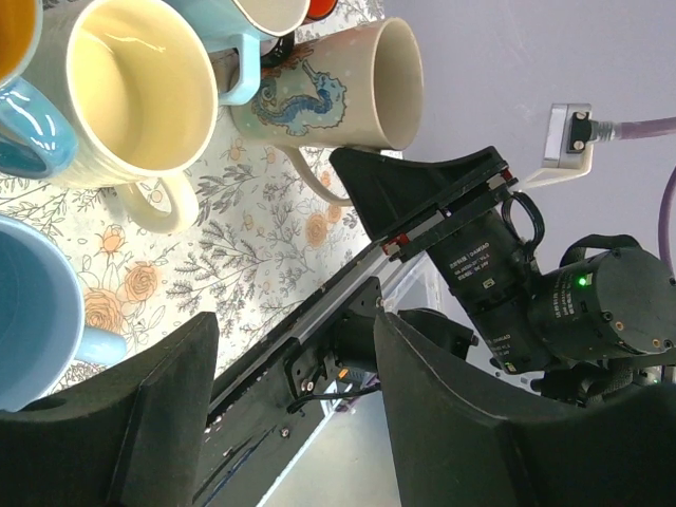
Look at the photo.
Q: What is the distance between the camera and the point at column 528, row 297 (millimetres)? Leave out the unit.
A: 296
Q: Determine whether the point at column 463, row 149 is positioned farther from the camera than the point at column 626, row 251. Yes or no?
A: Yes
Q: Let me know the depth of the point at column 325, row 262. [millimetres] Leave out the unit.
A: 524
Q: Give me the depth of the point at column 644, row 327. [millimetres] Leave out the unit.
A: 245
